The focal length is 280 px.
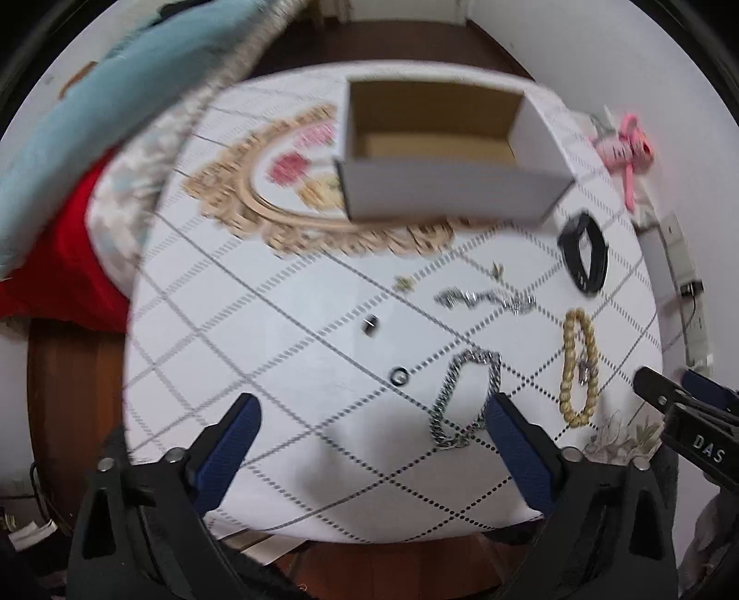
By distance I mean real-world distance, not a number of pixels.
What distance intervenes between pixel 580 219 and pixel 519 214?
5.7 cm

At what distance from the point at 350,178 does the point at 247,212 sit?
0.12m

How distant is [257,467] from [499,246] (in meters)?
0.26

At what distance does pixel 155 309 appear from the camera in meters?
0.21

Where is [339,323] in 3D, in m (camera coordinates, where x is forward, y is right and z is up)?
(0.200, -0.023, -0.007)

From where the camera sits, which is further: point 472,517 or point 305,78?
point 305,78

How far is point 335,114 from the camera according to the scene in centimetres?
26.1

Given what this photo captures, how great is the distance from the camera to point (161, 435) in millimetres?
179

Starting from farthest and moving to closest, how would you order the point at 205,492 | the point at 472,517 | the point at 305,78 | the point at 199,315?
1. the point at 305,78
2. the point at 199,315
3. the point at 472,517
4. the point at 205,492

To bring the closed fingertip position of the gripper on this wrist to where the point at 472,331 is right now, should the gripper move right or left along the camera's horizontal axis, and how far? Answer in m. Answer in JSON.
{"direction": "right", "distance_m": 0.072}

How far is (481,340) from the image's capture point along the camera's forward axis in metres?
0.19

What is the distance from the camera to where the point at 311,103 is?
0.27 m

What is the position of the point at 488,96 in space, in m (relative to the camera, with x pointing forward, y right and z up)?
(0.192, 0.110, 0.205)

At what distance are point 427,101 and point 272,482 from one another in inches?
13.68

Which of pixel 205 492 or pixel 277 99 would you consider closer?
pixel 205 492

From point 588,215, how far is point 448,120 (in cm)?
16.2

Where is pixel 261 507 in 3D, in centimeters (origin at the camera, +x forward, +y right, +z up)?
(16.6, -8.4, -14.7)

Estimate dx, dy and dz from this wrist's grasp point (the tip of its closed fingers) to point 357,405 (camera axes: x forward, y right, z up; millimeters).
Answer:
(54, -10, -28)

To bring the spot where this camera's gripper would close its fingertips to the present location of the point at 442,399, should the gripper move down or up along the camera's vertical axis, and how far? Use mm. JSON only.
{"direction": "down", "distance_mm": 24}

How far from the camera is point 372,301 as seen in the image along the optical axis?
0.20 meters

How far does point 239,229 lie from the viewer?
0.737ft

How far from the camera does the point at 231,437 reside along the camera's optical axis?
0.08 meters

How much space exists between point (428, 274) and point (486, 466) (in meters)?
0.15

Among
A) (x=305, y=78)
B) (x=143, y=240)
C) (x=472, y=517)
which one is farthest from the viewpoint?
(x=305, y=78)

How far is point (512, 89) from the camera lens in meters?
0.18

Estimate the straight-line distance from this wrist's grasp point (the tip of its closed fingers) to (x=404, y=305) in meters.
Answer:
0.09

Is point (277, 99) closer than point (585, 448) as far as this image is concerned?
No
